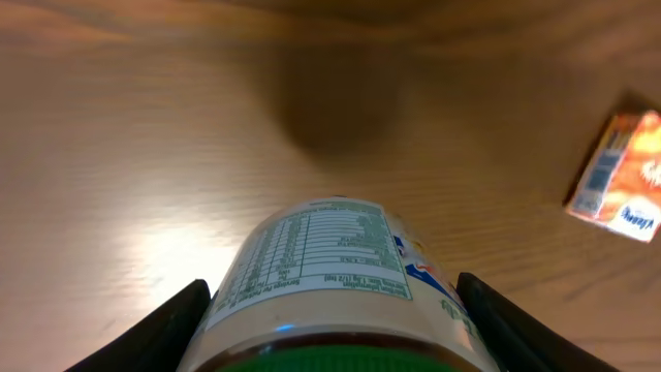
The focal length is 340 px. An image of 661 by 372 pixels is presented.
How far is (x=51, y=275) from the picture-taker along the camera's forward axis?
180 mm

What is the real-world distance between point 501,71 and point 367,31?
0.292 ft

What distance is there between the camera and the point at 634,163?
0.211 metres

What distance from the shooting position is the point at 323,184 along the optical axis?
199 mm

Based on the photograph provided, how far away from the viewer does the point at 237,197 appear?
0.191 metres

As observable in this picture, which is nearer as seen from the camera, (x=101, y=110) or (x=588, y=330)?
(x=101, y=110)

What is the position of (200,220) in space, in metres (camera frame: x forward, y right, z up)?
(0.190, -0.072, -0.020)

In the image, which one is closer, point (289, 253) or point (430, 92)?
point (289, 253)

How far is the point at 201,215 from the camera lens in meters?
0.189

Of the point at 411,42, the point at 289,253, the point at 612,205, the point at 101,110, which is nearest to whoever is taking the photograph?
the point at 289,253

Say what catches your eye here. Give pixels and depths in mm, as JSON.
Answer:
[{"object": "tabletop", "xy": [125, 155], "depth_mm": 173}, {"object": "orange box", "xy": [620, 177], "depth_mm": 213}]

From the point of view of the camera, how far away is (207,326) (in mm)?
68

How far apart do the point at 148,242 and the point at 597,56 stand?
301 millimetres

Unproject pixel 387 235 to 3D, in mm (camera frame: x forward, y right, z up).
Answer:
(85, 15, -13)

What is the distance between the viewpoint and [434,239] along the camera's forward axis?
0.224 m

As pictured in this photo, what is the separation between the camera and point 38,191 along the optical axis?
169 millimetres

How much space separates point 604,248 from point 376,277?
0.281 m
